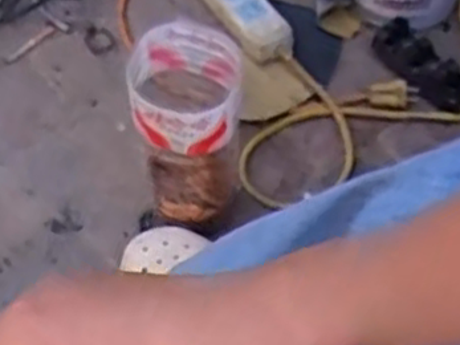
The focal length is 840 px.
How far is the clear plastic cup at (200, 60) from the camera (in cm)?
75.9
